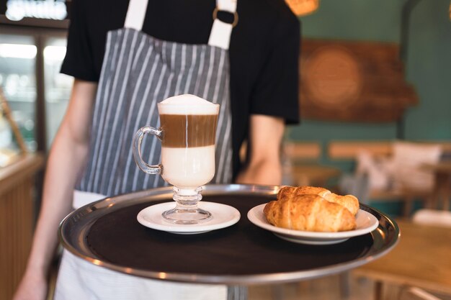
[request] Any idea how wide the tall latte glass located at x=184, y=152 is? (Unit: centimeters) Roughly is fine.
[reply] 11
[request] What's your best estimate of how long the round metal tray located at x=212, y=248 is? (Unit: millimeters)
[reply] 364
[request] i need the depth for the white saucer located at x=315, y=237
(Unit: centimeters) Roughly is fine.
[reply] 72
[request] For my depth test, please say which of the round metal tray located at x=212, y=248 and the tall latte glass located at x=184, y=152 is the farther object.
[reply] tall latte glass
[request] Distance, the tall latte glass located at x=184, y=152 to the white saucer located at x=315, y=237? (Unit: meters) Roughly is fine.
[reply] 0.23
